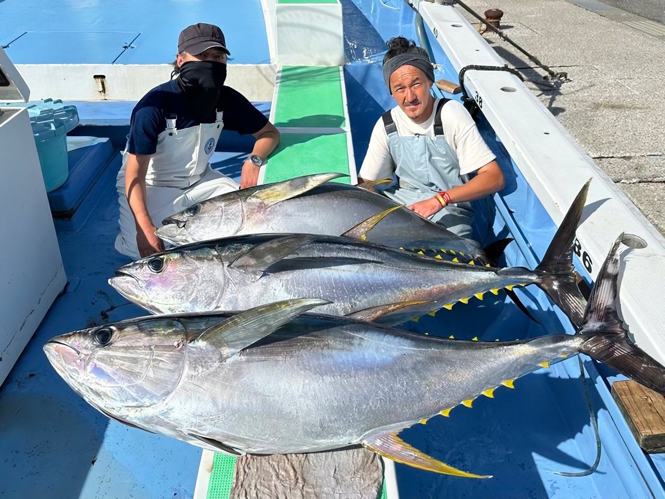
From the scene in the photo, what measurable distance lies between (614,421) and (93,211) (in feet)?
11.9

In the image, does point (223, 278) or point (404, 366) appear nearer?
point (404, 366)

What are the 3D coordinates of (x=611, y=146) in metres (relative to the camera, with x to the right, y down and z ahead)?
(3.20, -1.19, 6.12)

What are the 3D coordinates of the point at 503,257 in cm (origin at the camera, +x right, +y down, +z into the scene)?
(100, 4, 310)

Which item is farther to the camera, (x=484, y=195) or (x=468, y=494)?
(x=484, y=195)

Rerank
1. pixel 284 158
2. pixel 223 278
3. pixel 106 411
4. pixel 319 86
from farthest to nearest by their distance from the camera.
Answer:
1. pixel 319 86
2. pixel 284 158
3. pixel 223 278
4. pixel 106 411

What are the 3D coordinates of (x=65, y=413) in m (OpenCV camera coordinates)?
(-1.24, 0.76, 2.47)

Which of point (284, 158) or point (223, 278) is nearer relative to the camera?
point (223, 278)

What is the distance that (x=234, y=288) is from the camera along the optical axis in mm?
1892

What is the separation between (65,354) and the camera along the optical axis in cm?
149

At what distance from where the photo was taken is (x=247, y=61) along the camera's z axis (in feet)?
20.1

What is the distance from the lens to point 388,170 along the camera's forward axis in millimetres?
3346

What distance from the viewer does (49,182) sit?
3.68 m

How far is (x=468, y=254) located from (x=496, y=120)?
1.01 meters

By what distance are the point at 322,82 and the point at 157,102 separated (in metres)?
2.21

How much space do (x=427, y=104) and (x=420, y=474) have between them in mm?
1950

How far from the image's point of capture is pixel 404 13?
6316mm

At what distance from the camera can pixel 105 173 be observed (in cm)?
442

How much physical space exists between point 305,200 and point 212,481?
4.11 ft

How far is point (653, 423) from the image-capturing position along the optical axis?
1824 mm

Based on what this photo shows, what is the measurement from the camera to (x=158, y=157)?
3.33 metres

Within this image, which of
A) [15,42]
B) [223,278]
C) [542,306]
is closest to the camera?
[223,278]

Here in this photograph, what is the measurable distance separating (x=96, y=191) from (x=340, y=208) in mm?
2532
